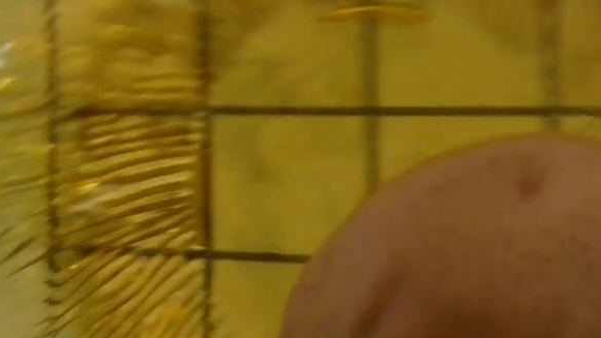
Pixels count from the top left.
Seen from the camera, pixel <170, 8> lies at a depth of 0.267 meters.
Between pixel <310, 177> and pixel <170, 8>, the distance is 0.060 meters.
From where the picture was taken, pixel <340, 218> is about 0.248 meters away.
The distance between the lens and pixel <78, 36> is 0.272 meters.
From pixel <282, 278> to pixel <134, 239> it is 0.044 meters.
